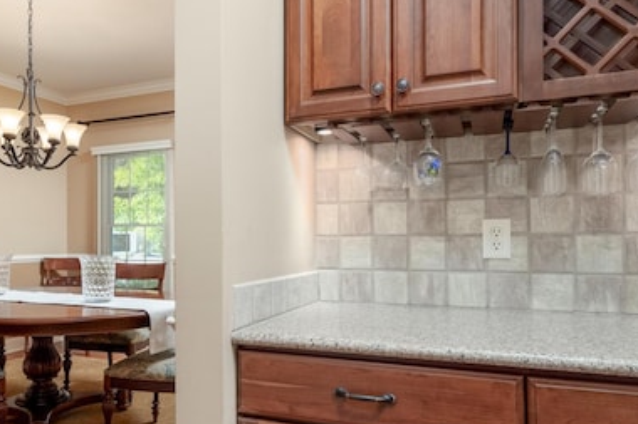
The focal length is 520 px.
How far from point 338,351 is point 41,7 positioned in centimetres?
321

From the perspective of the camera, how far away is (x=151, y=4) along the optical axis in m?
3.30

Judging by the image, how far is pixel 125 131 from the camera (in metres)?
4.92

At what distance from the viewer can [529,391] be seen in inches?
41.6

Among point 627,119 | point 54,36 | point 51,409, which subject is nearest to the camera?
point 627,119

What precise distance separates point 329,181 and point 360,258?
29 centimetres

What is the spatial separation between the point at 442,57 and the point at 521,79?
0.20 metres

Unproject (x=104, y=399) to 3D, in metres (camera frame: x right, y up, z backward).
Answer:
(-1.07, -0.94, -2.43)

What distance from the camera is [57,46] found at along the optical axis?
384cm

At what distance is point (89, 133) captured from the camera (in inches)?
199

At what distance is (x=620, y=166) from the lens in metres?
1.62

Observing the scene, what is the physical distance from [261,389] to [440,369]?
0.41m

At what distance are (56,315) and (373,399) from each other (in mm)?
1744

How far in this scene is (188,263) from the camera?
1214 mm

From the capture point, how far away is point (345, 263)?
1.81 meters

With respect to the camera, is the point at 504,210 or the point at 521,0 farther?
the point at 504,210

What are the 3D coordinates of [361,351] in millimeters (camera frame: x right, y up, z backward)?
(87, -303, -1136)

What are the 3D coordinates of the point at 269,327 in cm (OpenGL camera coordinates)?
(-13, -29, -128)

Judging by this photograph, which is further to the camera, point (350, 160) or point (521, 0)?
point (350, 160)

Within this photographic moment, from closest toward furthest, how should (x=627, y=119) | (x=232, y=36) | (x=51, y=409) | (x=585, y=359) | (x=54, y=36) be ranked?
(x=585, y=359) < (x=232, y=36) < (x=627, y=119) < (x=51, y=409) < (x=54, y=36)

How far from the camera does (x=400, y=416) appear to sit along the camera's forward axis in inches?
43.7

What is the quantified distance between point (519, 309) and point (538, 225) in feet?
0.84
